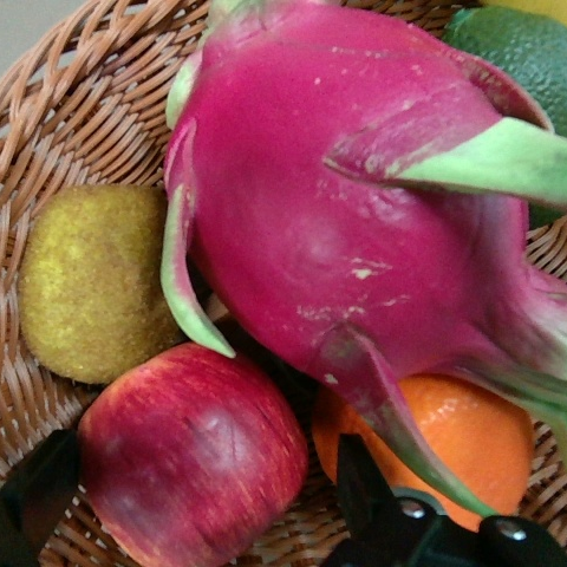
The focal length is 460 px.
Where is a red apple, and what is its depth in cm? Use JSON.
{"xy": [193, 456], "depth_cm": 12.6}
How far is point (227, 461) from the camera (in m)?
0.128
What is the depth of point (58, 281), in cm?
13.4
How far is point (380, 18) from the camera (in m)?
0.119
